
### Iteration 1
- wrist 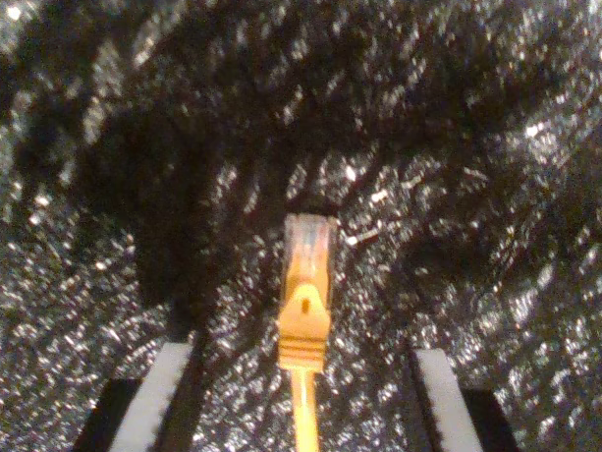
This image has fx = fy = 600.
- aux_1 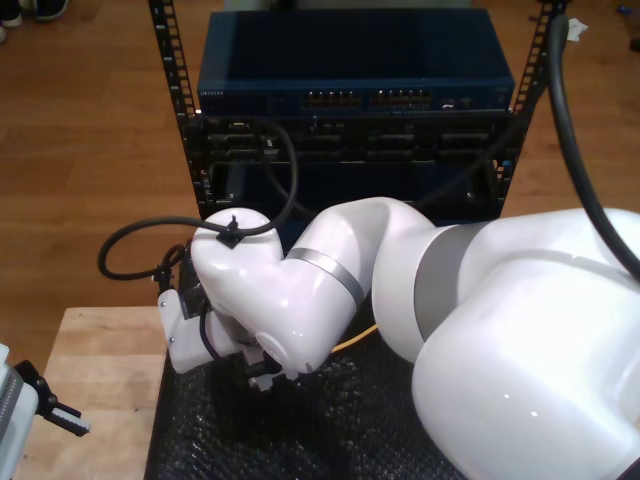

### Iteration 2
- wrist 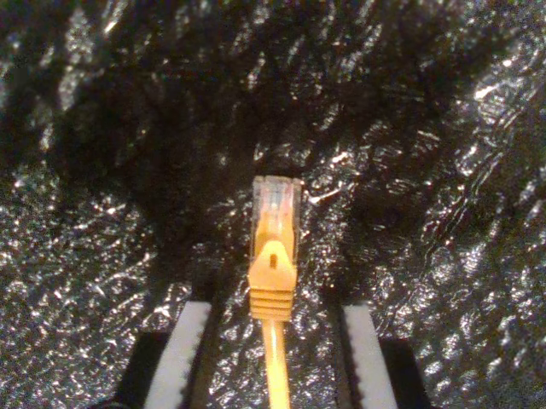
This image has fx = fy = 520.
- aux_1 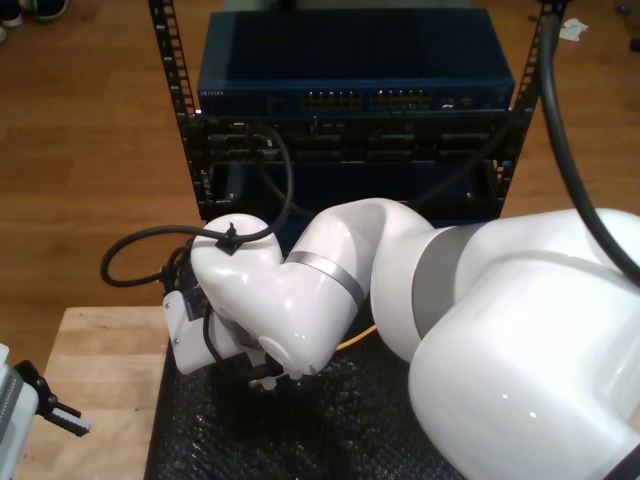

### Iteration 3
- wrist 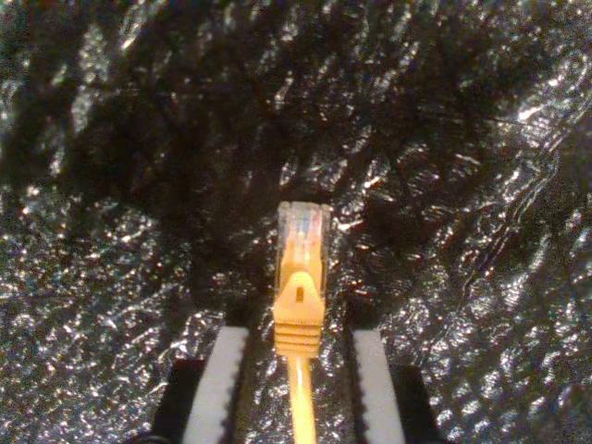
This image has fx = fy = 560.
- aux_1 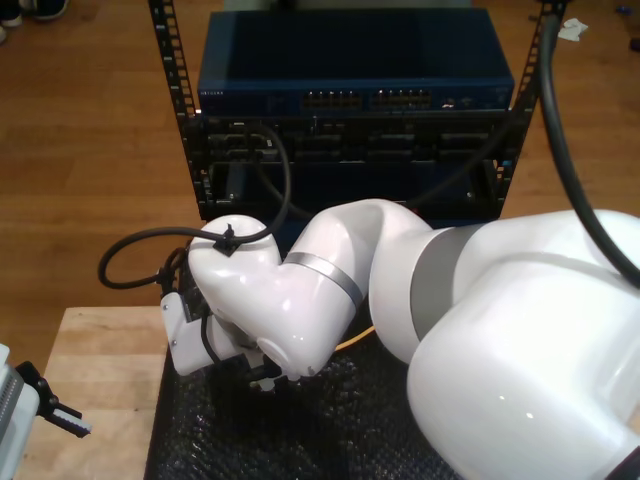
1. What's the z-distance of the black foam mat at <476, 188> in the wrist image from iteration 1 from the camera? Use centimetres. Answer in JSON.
{"estimate_cm": 13.3}
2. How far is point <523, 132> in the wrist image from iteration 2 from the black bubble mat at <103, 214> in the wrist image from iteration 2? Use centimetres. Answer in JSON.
{"estimate_cm": 10.3}
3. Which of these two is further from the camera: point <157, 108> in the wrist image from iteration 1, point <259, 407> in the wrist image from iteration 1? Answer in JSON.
{"estimate": "point <259, 407> in the wrist image from iteration 1"}
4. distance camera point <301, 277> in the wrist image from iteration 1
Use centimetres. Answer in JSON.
{"estimate_cm": 13.4}
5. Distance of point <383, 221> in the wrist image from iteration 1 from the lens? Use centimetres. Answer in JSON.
{"estimate_cm": 13.7}
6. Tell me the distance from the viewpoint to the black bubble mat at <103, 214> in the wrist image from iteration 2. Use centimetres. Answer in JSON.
{"estimate_cm": 12.7}
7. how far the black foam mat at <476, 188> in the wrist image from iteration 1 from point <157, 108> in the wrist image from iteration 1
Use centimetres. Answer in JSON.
{"estimate_cm": 7.0}
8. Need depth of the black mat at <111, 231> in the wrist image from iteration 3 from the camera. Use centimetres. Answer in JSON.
{"estimate_cm": 12.6}
